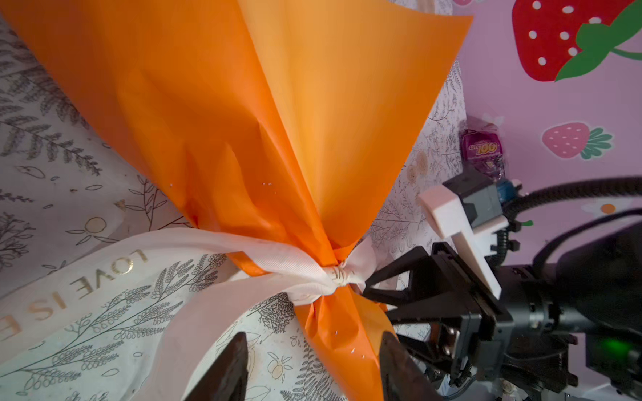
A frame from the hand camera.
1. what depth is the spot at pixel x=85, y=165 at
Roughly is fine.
About 127 mm.
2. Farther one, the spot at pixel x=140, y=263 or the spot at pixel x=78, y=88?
The spot at pixel x=140, y=263 is further.
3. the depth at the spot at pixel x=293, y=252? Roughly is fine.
I'd say 149 mm.
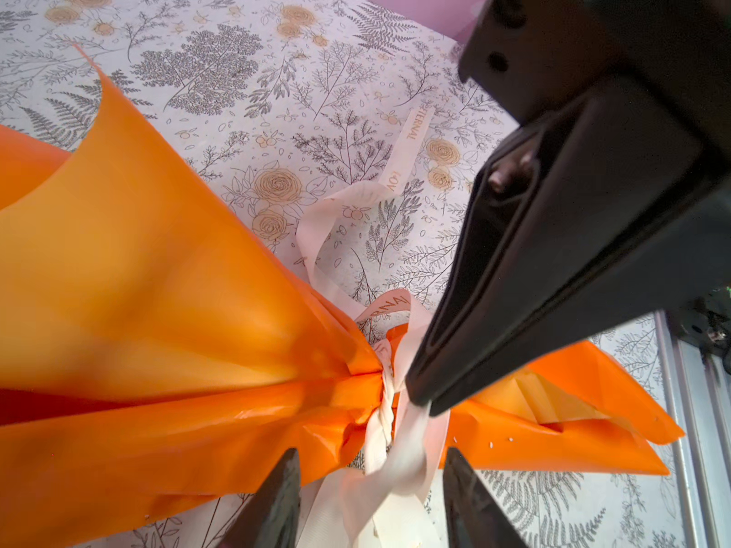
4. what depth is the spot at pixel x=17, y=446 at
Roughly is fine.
About 98 mm.
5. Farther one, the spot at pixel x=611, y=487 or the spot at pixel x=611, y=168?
The spot at pixel x=611, y=487 is further.
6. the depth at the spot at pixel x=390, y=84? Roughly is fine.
I'd say 381 mm.
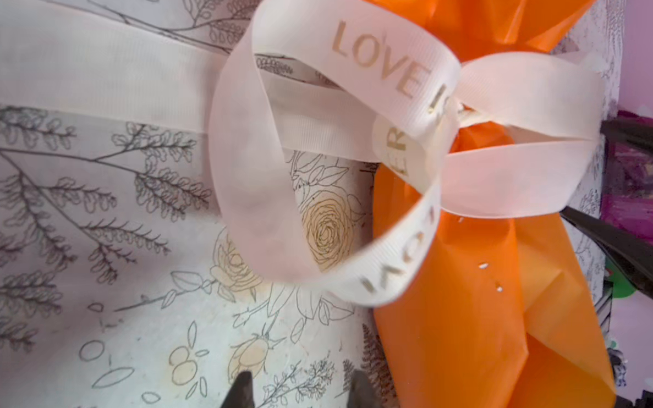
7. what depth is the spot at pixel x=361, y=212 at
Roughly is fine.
About 182 mm.
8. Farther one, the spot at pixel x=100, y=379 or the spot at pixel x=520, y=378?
The spot at pixel x=520, y=378 is further.
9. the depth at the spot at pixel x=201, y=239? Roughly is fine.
I'd say 125 mm.
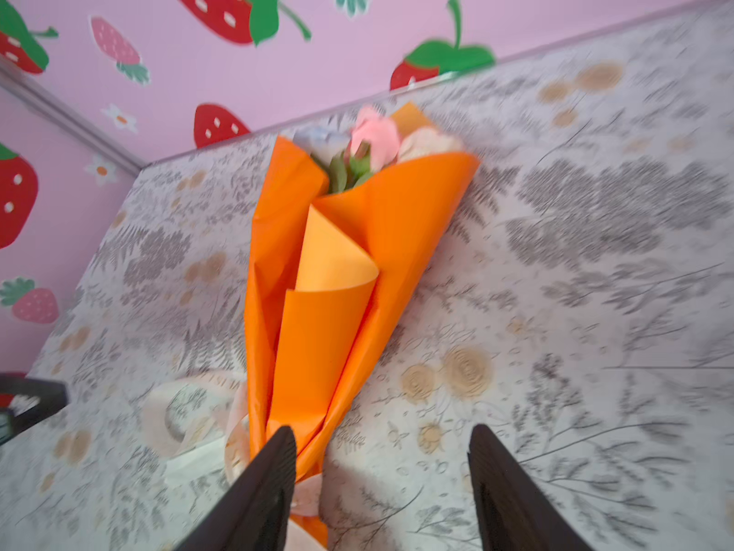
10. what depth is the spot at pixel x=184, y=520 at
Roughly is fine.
About 307 mm.
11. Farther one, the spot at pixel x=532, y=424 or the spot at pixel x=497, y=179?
The spot at pixel x=497, y=179 is further.
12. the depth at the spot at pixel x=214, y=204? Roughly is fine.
I'd say 517 mm.
